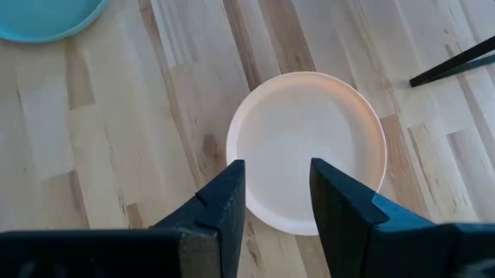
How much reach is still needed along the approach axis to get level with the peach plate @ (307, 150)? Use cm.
21.1

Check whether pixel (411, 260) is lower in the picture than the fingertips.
Yep.

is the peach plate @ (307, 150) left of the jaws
Nope.

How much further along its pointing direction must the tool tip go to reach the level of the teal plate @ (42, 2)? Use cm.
27.7

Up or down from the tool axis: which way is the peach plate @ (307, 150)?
down

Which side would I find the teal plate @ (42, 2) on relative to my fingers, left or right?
left

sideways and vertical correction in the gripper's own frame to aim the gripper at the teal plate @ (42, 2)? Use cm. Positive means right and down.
(-27.2, -7.7)

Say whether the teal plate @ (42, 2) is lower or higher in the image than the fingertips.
Higher.

